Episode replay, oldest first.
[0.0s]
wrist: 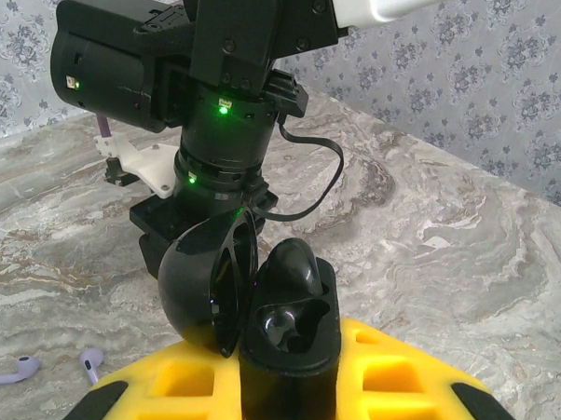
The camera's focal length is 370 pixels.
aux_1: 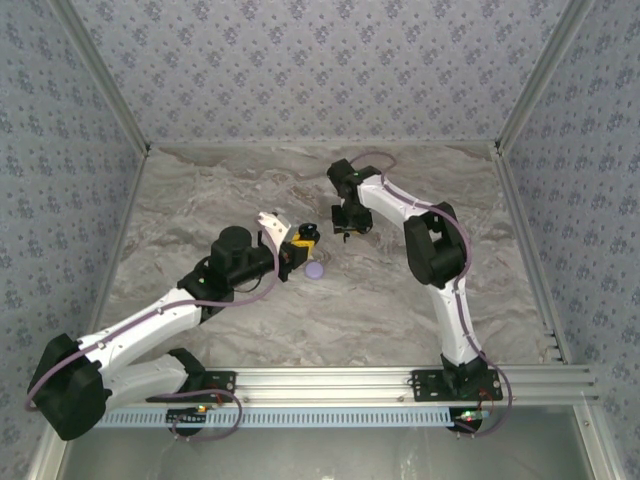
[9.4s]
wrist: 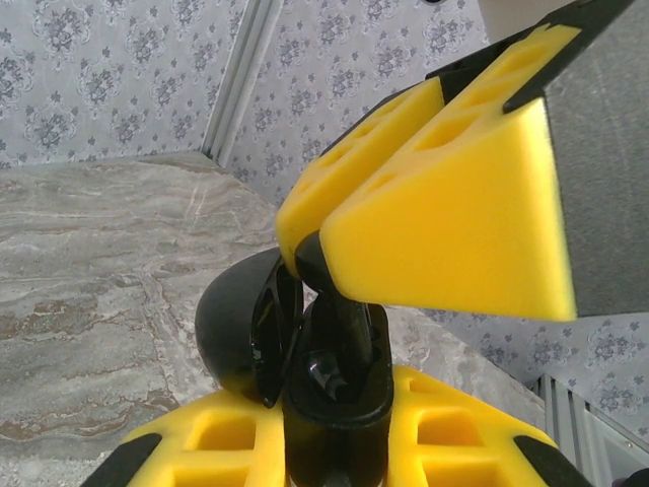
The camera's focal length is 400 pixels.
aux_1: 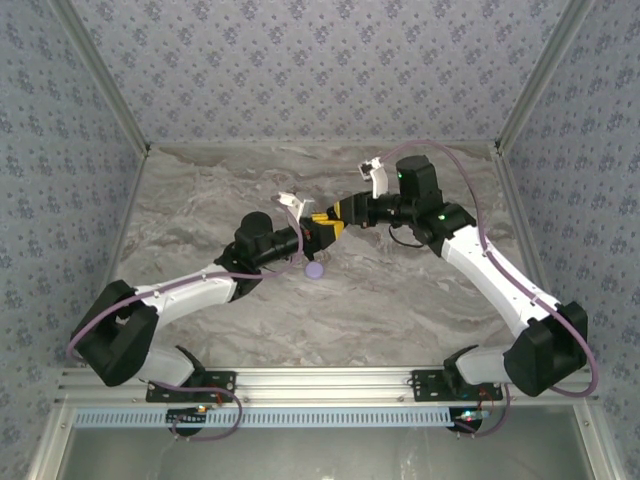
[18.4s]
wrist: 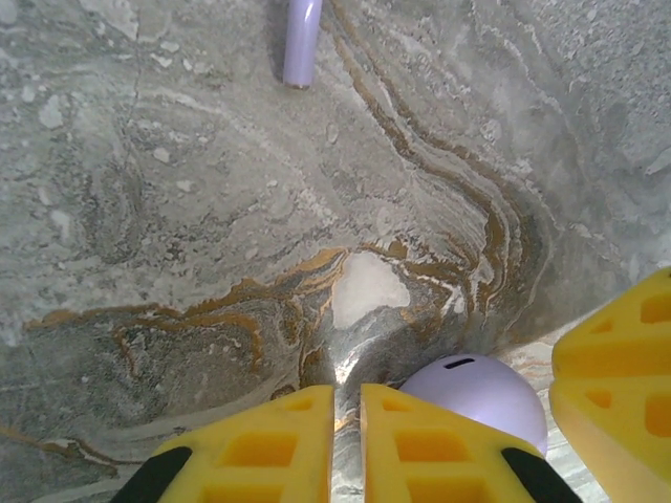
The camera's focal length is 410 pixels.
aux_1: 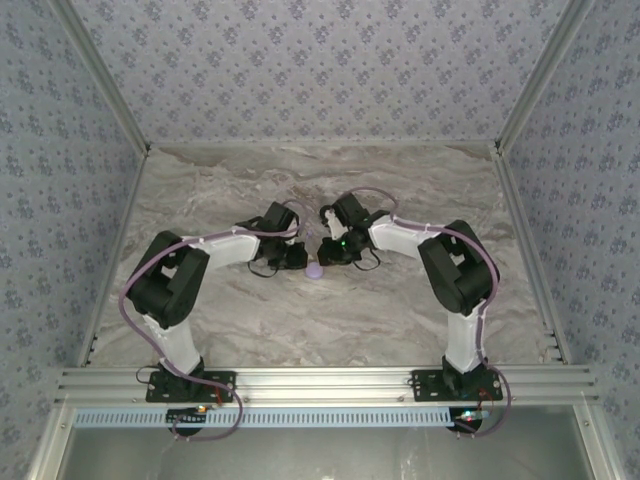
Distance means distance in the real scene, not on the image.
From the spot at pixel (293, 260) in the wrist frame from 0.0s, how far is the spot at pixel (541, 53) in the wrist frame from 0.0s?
65.0 cm
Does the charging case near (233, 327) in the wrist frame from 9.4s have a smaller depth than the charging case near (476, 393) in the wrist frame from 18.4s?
yes
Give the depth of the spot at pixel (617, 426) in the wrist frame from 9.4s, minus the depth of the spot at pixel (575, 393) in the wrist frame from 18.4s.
50.5 cm
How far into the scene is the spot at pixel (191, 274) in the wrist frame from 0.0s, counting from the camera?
6.6 cm
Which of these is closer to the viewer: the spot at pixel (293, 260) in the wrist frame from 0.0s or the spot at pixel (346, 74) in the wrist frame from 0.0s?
the spot at pixel (293, 260) in the wrist frame from 0.0s
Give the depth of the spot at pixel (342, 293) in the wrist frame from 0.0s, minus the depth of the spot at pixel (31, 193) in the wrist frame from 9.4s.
-8.4 cm
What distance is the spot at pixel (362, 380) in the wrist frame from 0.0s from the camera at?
6.6 cm
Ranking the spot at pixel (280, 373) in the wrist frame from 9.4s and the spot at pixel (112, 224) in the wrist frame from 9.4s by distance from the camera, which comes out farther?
the spot at pixel (112, 224) in the wrist frame from 9.4s
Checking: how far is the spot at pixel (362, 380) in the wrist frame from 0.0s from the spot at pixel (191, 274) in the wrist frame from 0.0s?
3.6 cm
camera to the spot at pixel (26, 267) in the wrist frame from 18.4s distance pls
7.2 cm
